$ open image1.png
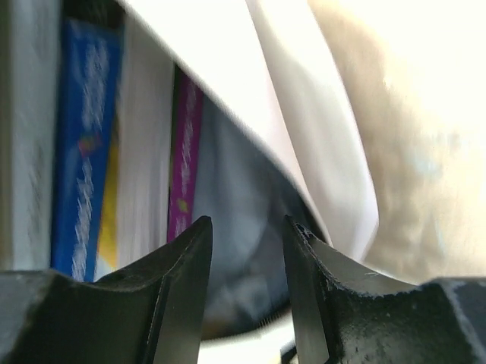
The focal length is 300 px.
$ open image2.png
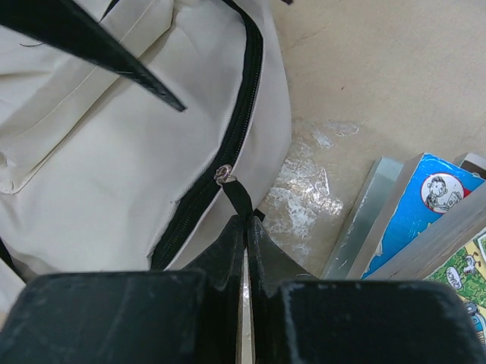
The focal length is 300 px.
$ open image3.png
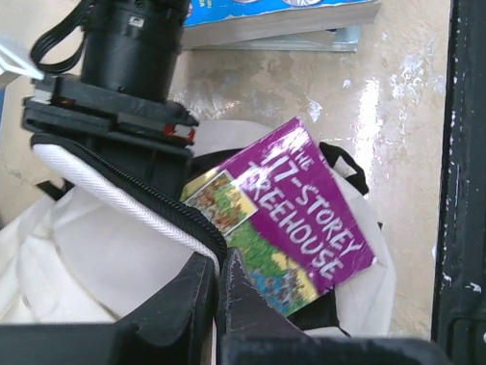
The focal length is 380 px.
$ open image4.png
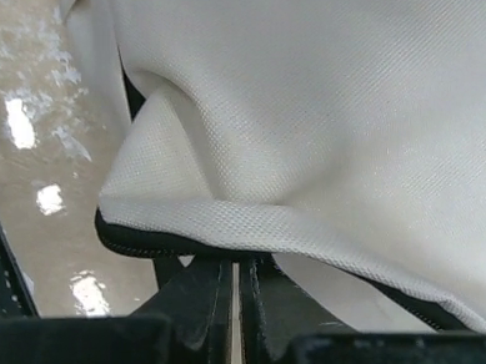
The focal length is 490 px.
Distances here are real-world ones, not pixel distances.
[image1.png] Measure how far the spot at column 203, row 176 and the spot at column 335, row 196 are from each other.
The spot at column 203, row 176 and the spot at column 335, row 196 are 3.5 inches apart.
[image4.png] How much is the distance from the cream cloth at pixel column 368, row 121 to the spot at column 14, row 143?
The vector from the cream cloth at pixel column 368, row 121 to the spot at column 14, row 143 has a length of 8.8 inches.
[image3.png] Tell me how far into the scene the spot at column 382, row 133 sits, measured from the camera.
The spot at column 382, row 133 has a depth from the camera of 16.2 inches.
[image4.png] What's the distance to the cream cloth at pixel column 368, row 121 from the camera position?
The camera sees the cream cloth at pixel column 368, row 121 at a depth of 6.1 inches.
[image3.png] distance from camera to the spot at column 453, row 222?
From where the picture was taken, the spot at column 453, row 222 is about 15.2 inches away.
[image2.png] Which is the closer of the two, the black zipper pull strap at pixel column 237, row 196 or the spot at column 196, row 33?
When the black zipper pull strap at pixel column 237, row 196 and the spot at column 196, row 33 are compared by distance to the camera, the closer is the black zipper pull strap at pixel column 237, row 196.
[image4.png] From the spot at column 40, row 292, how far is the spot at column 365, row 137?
The distance separating the spot at column 40, row 292 and the spot at column 365, row 137 is roughly 8.5 inches.
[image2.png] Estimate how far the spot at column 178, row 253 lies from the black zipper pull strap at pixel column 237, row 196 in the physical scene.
The real-world distance between the black zipper pull strap at pixel column 237, row 196 and the spot at column 178, row 253 is approximately 2.3 inches.
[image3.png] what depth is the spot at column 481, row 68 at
Along the camera's viewing axis, the spot at column 481, row 68 is 16.2 inches out.
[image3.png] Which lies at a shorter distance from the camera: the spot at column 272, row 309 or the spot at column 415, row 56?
In the depth comparison of the spot at column 272, row 309 and the spot at column 415, row 56, the closer one is the spot at column 272, row 309.
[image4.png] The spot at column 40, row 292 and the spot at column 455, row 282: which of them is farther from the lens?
For the spot at column 40, row 292 versus the spot at column 455, row 282, the deeper object is the spot at column 40, row 292.
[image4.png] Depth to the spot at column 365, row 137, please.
Measured from the camera, the spot at column 365, row 137 is 6.1 inches away.
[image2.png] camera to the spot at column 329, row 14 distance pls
The spot at column 329, row 14 has a depth from the camera of 11.0 inches.
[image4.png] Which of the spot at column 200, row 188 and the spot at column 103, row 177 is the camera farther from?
Of the spot at column 200, row 188 and the spot at column 103, row 177, the more distant from the viewpoint is the spot at column 103, row 177.
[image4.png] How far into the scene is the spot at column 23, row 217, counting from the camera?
In camera coordinates, the spot at column 23, row 217 has a depth of 11.3 inches.
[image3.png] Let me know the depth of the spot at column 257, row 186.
The z-distance from the camera to the spot at column 257, row 186 is 10.0 inches.
